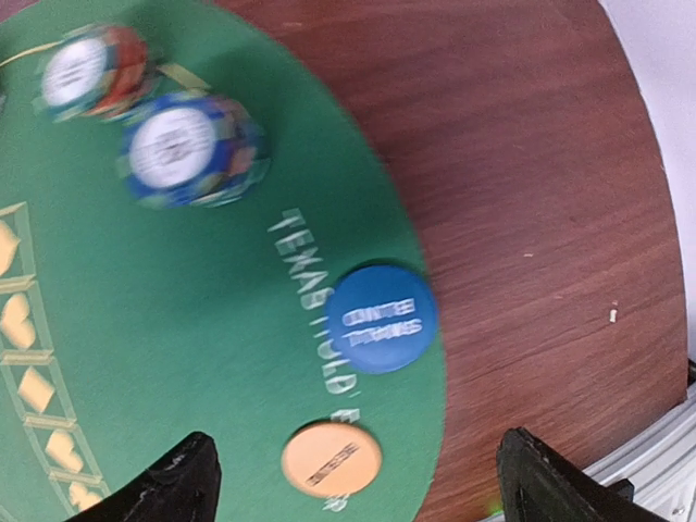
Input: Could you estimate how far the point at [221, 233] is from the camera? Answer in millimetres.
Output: The point at [221, 233] lies at roughly 153 millimetres from the camera.
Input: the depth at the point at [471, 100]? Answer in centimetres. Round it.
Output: Measured from the camera, the point at [471, 100] is 15 centimetres away.
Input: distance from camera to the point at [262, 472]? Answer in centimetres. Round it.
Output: The point at [262, 472] sits 17 centimetres from the camera.
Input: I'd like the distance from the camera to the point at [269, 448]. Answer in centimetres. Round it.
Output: Measured from the camera, the point at [269, 448] is 17 centimetres away.
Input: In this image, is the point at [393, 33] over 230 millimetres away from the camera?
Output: No.
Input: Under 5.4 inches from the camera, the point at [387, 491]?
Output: No.
